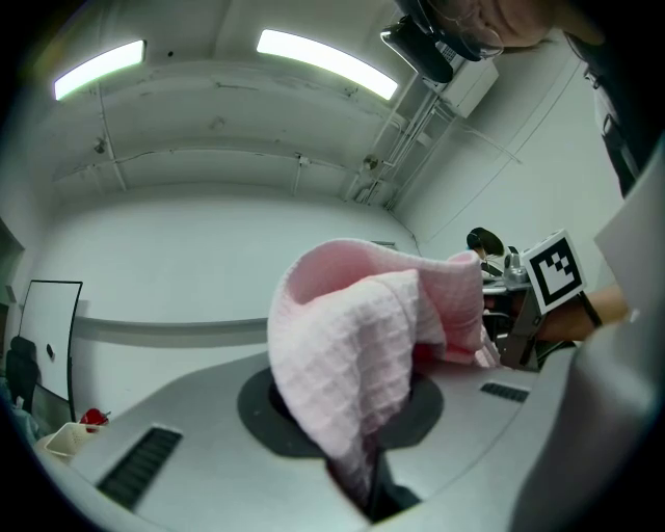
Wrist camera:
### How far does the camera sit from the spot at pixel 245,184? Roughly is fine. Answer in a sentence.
Seen from the camera, the spot at pixel 245,184 lies at a depth of 1.71 meters.

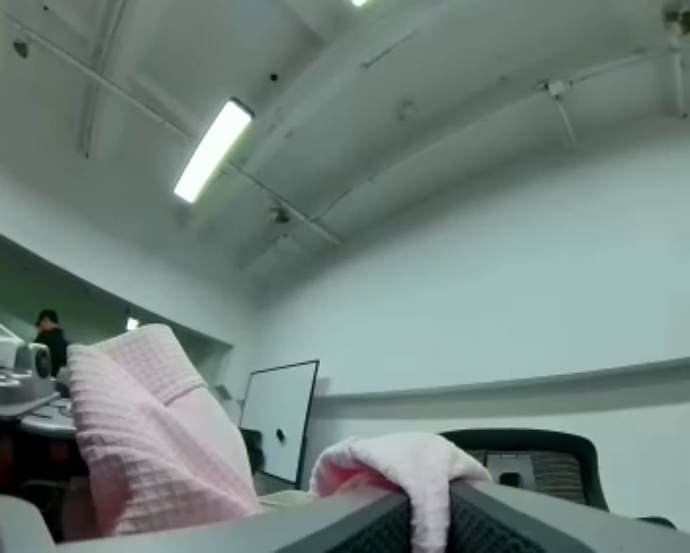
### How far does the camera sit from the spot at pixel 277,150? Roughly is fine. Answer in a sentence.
Seen from the camera, the spot at pixel 277,150 lies at a depth of 2.75 meters.

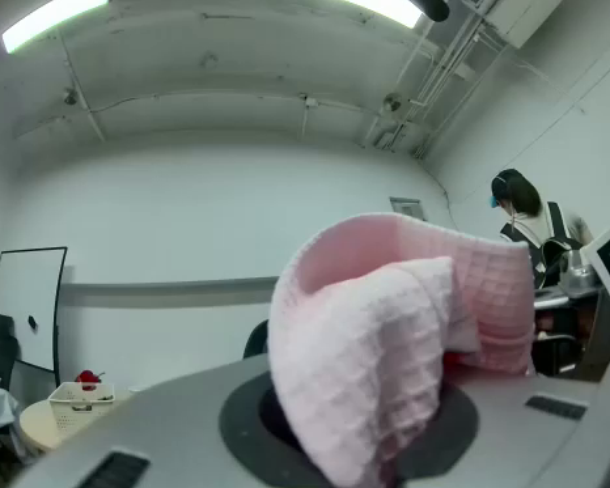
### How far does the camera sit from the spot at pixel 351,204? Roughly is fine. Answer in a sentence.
Seen from the camera, the spot at pixel 351,204 lies at a depth of 1.83 meters.

